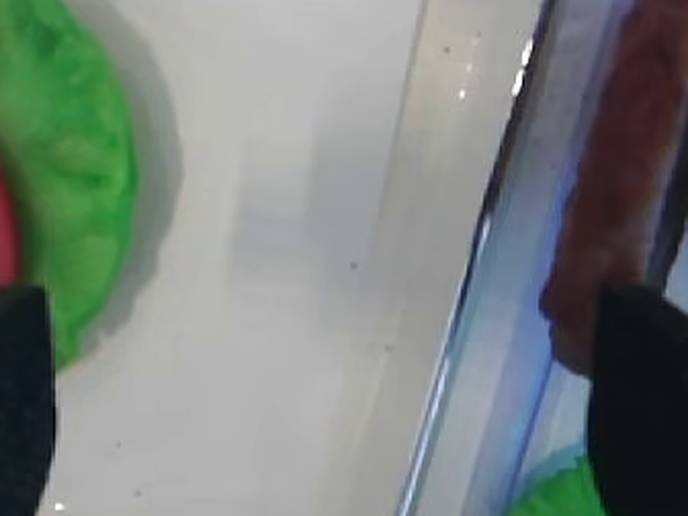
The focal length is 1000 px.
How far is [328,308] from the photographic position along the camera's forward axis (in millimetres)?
241

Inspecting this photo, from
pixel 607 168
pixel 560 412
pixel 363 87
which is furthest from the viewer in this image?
pixel 560 412

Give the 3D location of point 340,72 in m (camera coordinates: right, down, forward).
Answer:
(-0.001, -0.043, 0.227)

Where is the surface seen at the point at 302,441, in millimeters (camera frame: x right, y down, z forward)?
(-10, 44, 251)

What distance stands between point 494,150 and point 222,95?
6.5cm

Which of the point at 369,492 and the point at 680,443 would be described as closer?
the point at 680,443

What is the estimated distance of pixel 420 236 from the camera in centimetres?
23.6

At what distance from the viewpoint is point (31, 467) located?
0.380 ft

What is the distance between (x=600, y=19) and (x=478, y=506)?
12.1 cm

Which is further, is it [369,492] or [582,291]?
[369,492]

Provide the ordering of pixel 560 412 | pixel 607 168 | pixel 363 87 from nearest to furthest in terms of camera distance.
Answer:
pixel 607 168 < pixel 363 87 < pixel 560 412

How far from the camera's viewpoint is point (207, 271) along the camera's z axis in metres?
0.241

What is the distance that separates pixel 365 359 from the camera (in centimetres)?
24.4

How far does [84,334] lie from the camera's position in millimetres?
246

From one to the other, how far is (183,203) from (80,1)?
5.3 centimetres

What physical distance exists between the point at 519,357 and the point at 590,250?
10.0 centimetres

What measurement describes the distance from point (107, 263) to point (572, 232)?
10.9 cm

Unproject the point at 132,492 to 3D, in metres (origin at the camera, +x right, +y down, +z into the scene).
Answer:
(-0.053, 0.058, 0.256)

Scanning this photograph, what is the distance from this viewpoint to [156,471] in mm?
255

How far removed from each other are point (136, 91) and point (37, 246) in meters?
0.043

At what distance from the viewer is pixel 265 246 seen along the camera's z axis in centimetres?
23.8

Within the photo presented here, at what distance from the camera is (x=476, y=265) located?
238 mm
